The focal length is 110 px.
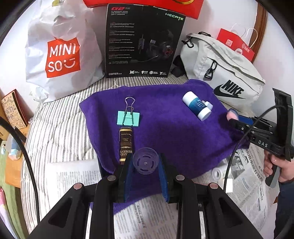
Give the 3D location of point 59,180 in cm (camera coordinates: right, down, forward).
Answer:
(-14.5, 9.0, 13.4)

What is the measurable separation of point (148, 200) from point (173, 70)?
0.424m

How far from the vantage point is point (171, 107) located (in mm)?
266

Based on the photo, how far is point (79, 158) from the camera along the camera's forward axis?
17.1 centimetres

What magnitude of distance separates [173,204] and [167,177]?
11.8cm

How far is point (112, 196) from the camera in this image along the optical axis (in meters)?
0.063

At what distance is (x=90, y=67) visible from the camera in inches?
9.09

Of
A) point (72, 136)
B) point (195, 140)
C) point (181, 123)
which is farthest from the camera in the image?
point (181, 123)

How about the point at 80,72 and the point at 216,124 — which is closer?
the point at 80,72

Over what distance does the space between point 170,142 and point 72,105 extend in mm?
246

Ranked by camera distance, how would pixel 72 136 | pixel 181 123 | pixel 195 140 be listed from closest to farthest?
pixel 72 136 < pixel 195 140 < pixel 181 123

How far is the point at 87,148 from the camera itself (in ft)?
0.604

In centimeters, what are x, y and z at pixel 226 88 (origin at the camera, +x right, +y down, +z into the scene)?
(27.2, -13.2, 28.9)

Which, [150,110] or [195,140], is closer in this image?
[195,140]

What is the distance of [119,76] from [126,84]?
0.142ft

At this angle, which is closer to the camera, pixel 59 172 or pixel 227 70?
pixel 59 172

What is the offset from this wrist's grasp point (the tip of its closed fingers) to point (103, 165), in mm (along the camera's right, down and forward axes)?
(-57, 16, 9)

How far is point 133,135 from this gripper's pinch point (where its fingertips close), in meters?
0.082

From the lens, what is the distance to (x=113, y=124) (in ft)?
0.697

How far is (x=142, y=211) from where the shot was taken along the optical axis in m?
0.137

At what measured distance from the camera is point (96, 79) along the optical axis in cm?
28.7

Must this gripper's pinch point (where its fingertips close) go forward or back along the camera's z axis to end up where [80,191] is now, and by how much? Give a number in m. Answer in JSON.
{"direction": "back", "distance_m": 0.074}

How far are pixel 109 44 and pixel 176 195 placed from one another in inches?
12.93

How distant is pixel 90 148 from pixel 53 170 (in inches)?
3.51

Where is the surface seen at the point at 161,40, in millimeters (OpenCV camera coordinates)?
(45, -245, 246)

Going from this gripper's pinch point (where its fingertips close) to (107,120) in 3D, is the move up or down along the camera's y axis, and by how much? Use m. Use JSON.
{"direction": "up", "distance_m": 0.047}

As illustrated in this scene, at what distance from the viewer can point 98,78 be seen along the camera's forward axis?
0.290 m
